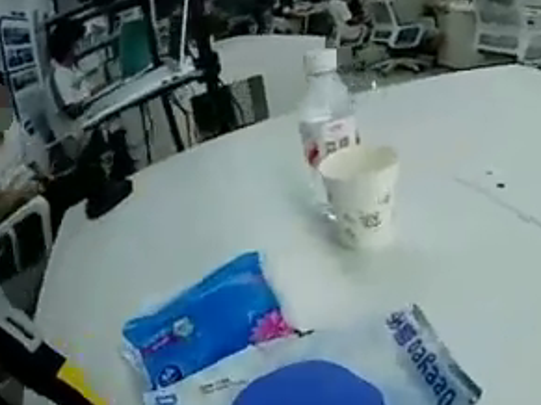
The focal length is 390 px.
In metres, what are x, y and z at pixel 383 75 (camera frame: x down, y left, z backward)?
(-1.374, -1.115, -3.932)

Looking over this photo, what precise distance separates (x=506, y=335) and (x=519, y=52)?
320.4 centimetres

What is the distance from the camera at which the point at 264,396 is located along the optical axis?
244 mm

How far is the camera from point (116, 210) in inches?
25.65

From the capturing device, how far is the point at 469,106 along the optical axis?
2.187 ft

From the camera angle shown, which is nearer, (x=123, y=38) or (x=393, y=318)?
(x=393, y=318)

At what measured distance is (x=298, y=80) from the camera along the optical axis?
2433 mm

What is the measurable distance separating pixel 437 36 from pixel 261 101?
2516mm

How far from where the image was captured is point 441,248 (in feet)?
1.127

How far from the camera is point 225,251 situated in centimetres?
44.2

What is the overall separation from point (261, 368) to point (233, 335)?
4.3cm

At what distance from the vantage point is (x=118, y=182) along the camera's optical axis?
0.715m

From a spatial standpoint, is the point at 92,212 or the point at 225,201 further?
the point at 92,212

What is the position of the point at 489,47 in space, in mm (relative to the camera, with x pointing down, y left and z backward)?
(-1449, -1785, -2904)

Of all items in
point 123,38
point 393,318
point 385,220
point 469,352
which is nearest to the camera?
point 469,352

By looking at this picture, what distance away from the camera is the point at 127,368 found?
331 millimetres

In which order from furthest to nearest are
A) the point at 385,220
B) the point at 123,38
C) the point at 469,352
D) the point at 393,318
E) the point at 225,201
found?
the point at 123,38 > the point at 225,201 > the point at 385,220 > the point at 393,318 > the point at 469,352

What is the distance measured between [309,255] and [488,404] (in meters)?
0.228

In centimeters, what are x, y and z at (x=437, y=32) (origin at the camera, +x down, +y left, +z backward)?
(-189.9, -163.4, -371.9)

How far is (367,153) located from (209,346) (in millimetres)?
227

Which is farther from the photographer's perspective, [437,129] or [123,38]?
[123,38]

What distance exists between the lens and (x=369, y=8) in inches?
159.77

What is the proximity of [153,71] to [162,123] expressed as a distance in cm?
111.8
